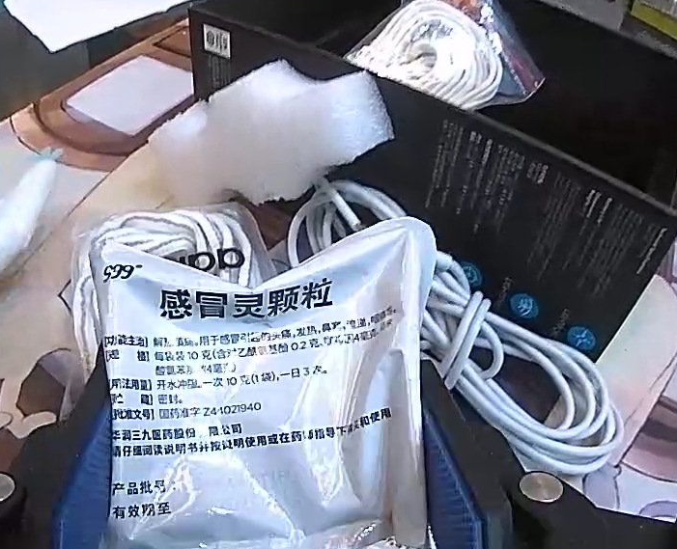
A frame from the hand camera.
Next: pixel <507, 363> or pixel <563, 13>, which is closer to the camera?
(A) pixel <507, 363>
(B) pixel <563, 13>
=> (A)
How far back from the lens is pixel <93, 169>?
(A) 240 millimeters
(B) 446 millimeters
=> (A)
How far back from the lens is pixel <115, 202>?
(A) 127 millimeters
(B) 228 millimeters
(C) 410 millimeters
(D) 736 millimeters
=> (B)
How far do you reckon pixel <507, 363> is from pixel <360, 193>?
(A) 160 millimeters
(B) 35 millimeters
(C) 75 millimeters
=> (C)
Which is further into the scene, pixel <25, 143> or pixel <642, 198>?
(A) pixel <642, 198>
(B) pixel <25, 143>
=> (B)
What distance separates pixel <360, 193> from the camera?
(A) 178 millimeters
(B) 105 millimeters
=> (A)
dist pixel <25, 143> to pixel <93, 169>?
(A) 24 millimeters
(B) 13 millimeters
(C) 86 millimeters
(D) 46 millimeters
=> (D)
